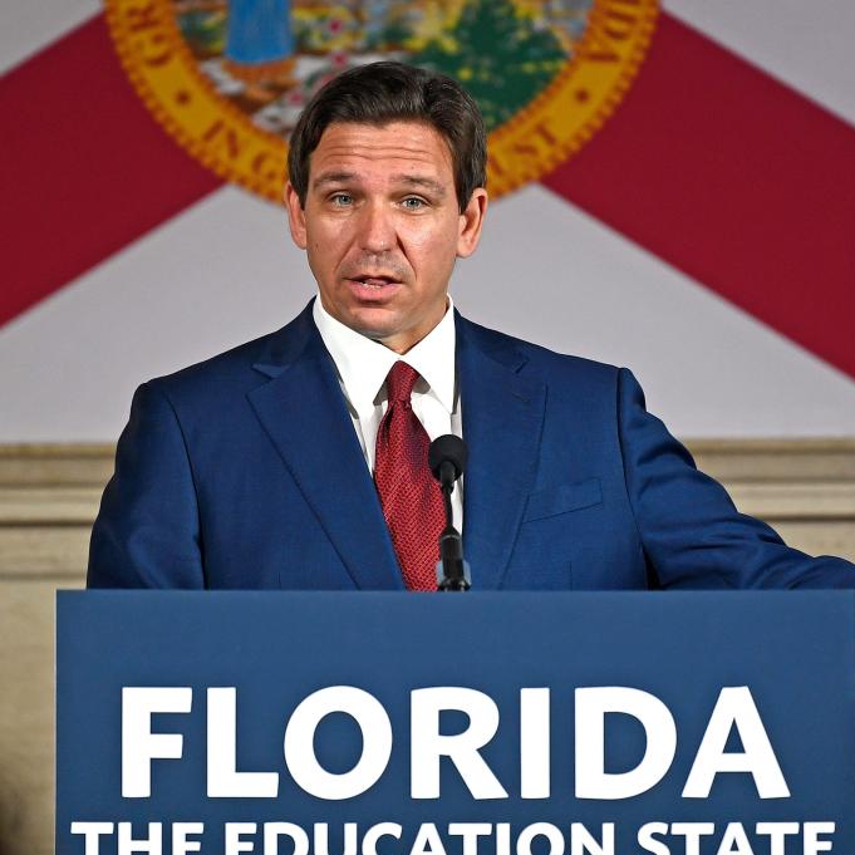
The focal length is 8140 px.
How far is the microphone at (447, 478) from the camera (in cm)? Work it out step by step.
Opposite edges: (447, 434), (450, 591)
True size across the line of sight ≈ 12.6 cm
Apparent size = √((450 - 447)² + (591 - 434)²) = 157 px
Distance = focal length × true size / apparent size = 8140 × 12.6 / 157 = 653.3 cm
